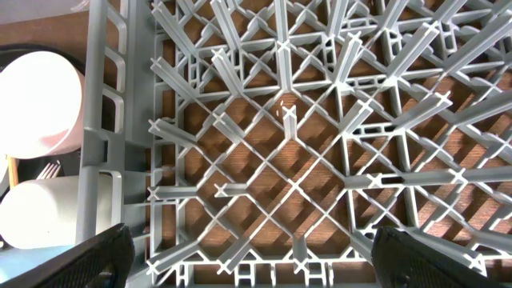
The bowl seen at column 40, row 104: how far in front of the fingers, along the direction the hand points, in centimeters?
23.9 cm

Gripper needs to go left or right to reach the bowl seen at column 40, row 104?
left

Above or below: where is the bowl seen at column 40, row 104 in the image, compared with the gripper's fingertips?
above

